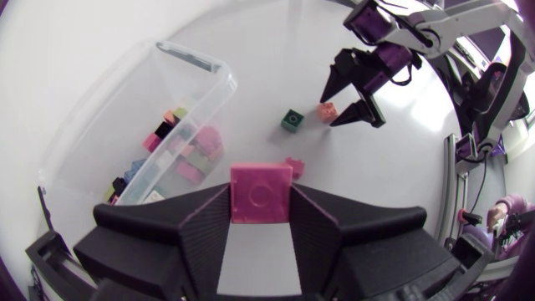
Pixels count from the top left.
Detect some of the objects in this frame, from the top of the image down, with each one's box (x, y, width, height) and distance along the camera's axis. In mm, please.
1. light green toy block: [173, 107, 15, 13]; 301 mm
2. light green toy block: [186, 149, 27, 26]; 261 mm

